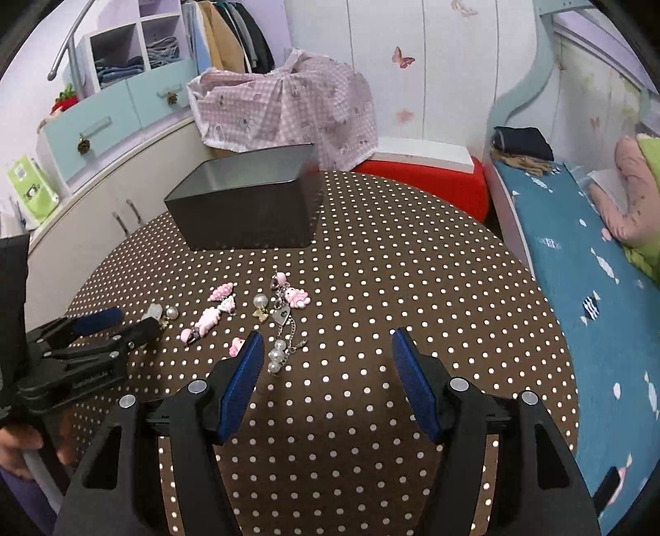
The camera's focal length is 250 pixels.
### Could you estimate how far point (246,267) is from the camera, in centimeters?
22.9

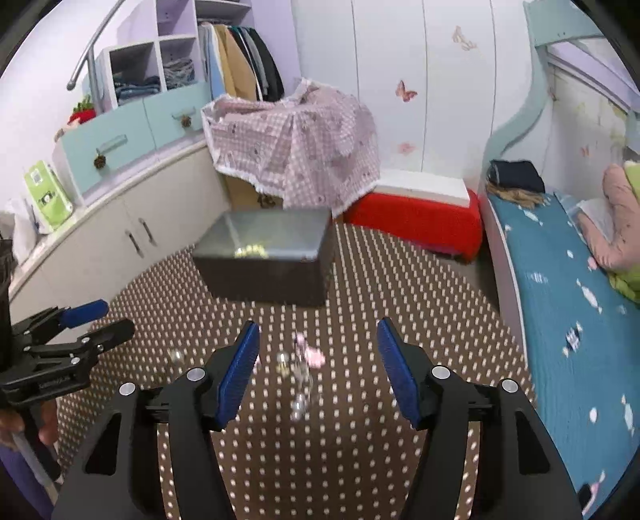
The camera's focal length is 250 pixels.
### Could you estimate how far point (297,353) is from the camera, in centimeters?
21.8

